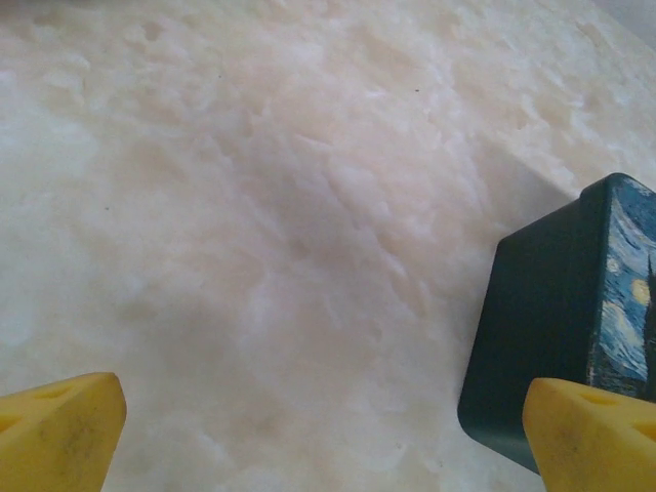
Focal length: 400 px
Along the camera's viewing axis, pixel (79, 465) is 3.1 in out.
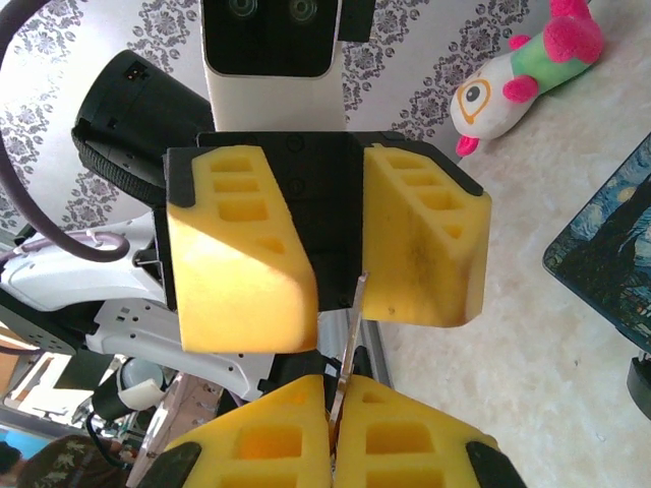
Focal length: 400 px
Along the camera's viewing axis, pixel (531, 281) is 15.3 in out.
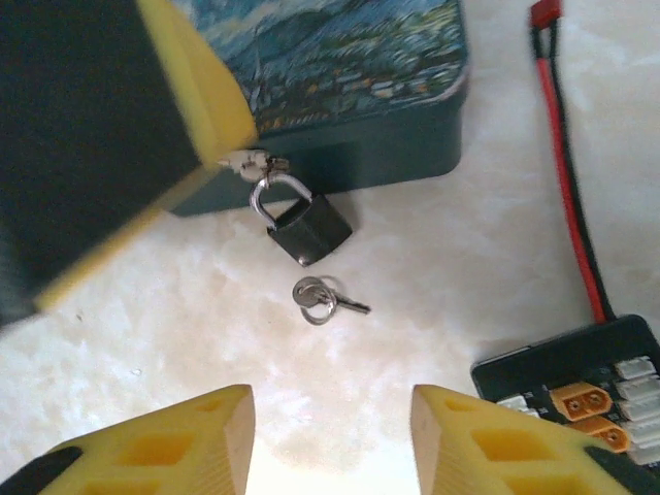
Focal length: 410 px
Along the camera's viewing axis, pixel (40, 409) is 9.7 in out.
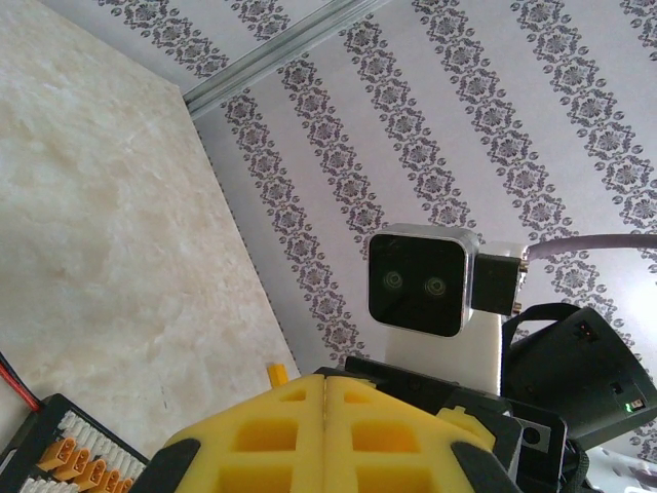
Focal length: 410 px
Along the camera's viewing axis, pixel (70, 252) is 14.2 in out.
